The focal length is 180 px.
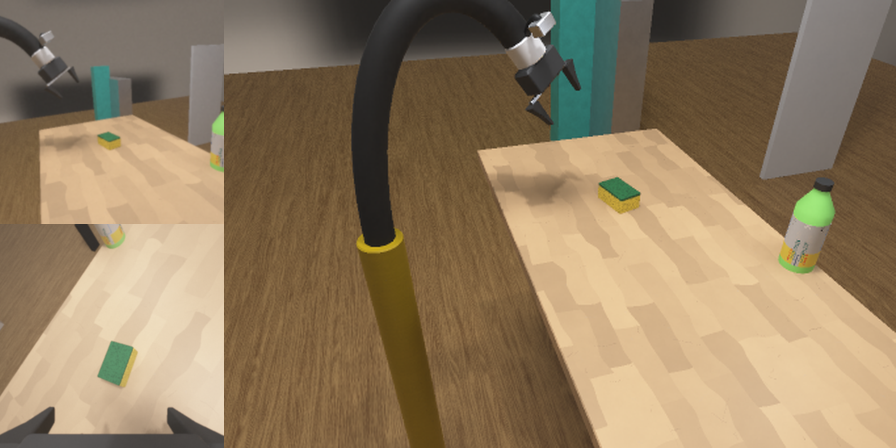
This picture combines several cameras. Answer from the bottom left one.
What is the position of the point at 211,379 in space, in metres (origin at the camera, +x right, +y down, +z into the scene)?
(0.187, 0.082, 0.339)

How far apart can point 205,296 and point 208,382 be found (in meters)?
0.18

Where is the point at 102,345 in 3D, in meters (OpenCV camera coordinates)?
(-0.023, 0.025, 0.464)

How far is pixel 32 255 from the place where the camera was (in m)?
2.47

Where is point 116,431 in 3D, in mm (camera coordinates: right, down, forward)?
(10, 201, 376)

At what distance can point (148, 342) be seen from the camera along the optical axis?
1.367 ft

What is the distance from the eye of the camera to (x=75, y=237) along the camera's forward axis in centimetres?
222.1

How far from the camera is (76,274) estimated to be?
1.99 m

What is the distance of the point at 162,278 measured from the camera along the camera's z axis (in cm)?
46.0

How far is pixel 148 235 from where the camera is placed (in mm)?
526

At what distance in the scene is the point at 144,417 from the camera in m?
0.36

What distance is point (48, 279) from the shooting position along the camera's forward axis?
2.16 metres

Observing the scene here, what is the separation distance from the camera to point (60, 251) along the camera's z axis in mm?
2242
